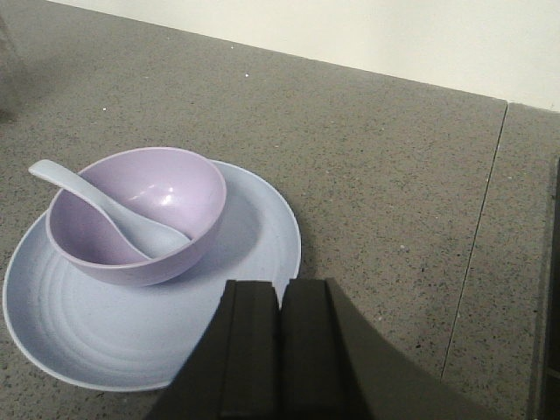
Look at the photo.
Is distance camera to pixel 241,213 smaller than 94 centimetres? yes
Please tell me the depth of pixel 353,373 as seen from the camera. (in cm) 7.5
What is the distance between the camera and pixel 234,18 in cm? 67.4
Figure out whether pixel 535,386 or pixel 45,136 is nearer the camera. pixel 535,386
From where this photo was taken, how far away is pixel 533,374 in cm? 30.3
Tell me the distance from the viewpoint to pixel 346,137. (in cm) 50.4
